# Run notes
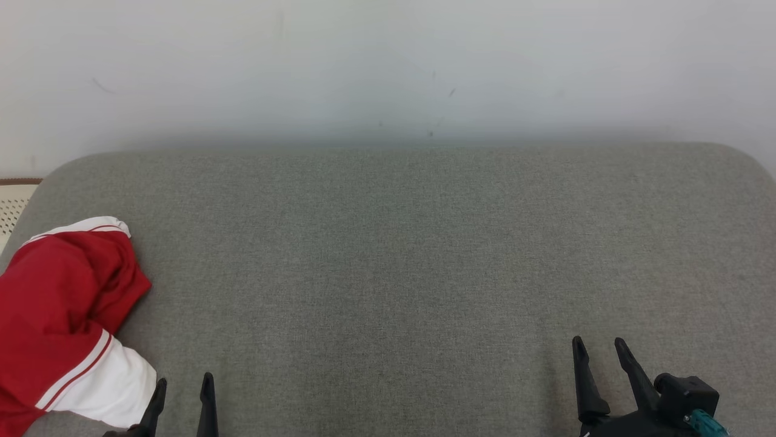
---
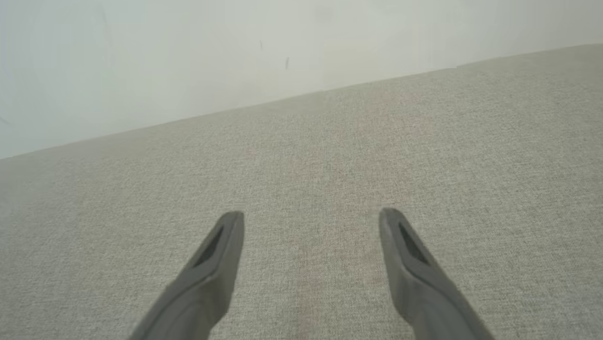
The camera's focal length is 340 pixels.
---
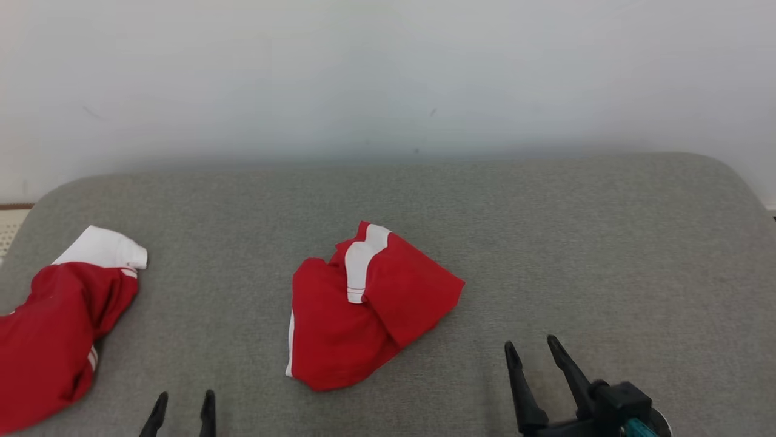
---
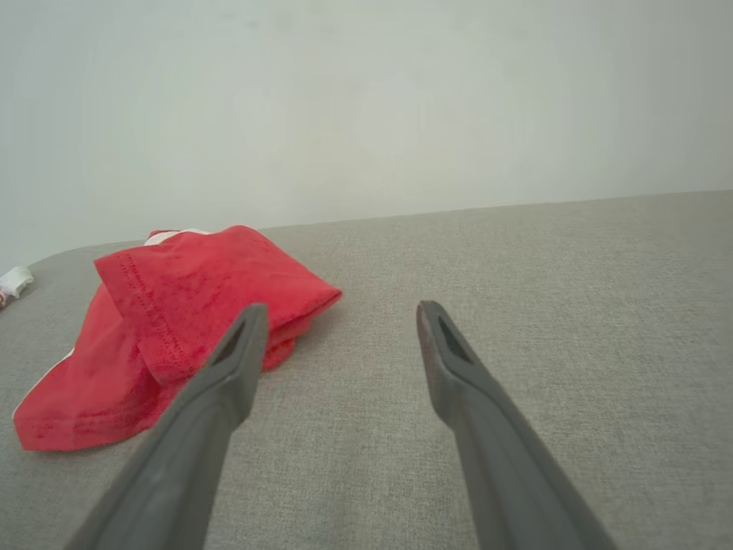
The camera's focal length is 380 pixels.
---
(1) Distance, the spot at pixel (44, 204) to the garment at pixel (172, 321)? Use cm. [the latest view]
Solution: 77.5
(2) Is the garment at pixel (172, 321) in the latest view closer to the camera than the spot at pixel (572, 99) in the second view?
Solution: Yes
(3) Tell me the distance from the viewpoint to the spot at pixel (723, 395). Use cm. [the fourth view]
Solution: 18.8
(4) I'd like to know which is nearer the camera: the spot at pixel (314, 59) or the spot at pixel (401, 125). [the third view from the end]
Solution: spot at pixel (401, 125)
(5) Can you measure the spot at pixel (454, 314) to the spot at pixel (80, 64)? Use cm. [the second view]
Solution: 70.5
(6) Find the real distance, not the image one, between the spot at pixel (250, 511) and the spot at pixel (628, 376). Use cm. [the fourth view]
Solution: 20.9
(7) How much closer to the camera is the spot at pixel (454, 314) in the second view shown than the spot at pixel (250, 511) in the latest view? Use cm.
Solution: 11.3
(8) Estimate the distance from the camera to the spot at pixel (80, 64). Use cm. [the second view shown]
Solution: 60.1
